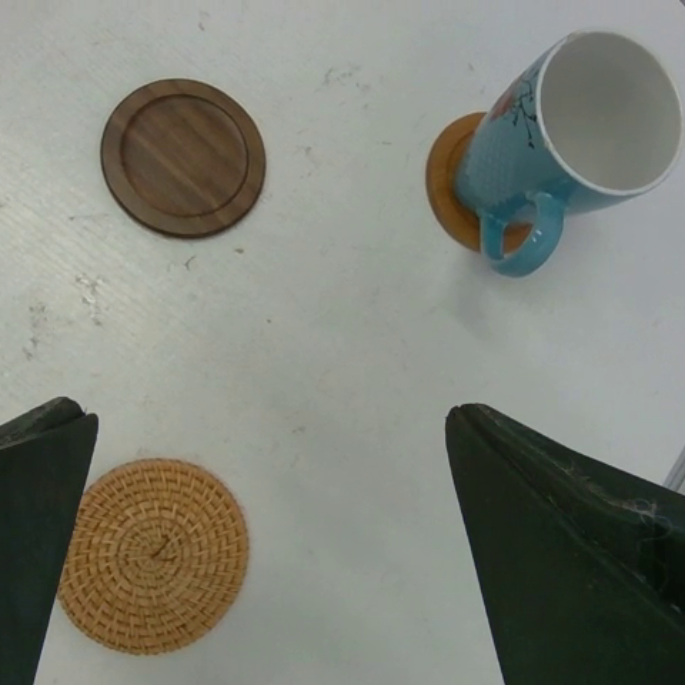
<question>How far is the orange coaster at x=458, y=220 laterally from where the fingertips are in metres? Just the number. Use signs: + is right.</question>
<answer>0.114</answer>
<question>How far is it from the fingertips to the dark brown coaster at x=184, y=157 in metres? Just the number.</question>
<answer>0.230</answer>
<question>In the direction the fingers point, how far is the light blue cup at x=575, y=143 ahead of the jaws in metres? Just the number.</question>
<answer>0.225</answer>
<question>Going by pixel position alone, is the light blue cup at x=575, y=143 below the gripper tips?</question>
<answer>nope</answer>
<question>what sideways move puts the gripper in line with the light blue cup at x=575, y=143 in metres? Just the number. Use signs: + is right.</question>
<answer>0.170</answer>
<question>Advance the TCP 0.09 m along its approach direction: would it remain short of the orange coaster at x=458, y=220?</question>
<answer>yep</answer>
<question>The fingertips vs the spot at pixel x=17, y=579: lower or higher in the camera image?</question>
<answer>higher</answer>
